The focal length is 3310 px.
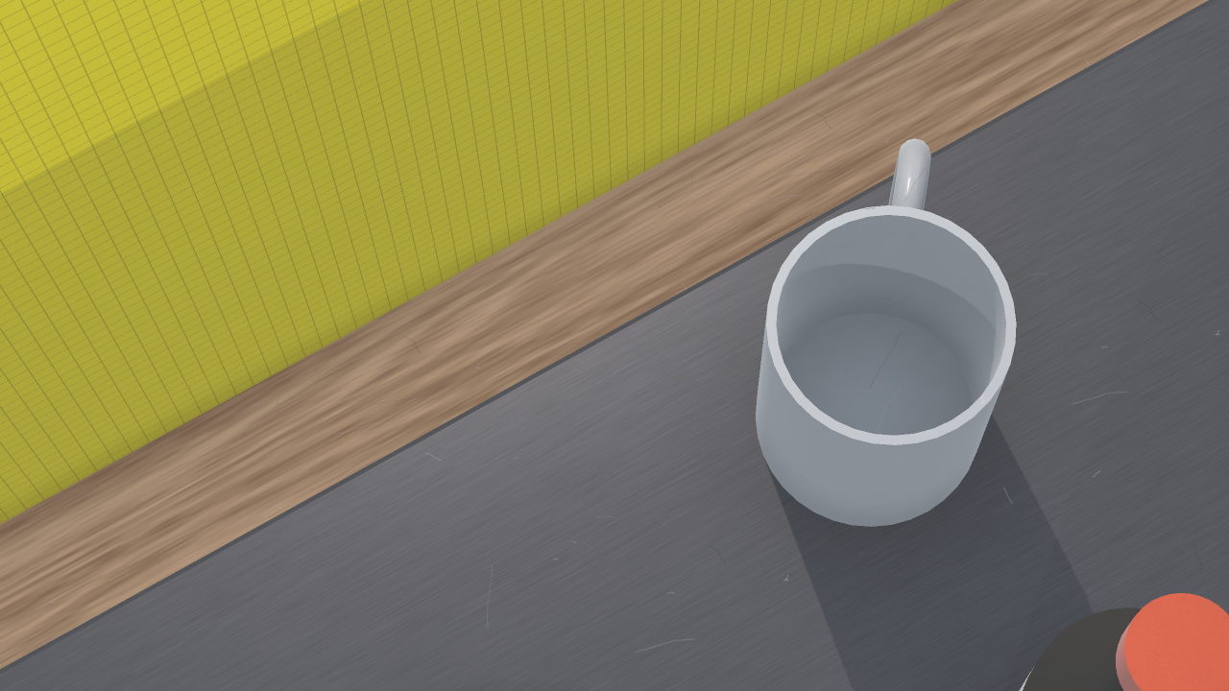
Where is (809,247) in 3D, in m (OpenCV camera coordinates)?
(0.059, -0.030, 0.998)

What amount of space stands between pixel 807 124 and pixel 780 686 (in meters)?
0.906

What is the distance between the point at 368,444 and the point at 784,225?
0.273 m

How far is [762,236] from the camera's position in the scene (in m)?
1.923

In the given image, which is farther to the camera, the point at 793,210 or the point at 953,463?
the point at 793,210

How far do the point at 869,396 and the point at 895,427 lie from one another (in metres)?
0.013

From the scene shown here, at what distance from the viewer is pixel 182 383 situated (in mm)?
1831

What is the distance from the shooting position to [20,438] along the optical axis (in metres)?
1.768

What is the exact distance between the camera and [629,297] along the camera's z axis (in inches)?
75.36

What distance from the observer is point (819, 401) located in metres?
1.092

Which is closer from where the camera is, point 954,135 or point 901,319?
point 901,319

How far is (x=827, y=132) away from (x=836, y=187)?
0.034 metres

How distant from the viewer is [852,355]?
1097 mm

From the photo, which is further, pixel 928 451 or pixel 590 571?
pixel 590 571

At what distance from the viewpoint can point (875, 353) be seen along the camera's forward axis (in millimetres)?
1097

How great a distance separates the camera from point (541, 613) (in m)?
1.078

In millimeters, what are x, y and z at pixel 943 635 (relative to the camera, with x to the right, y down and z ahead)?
(107, 94, 1074)
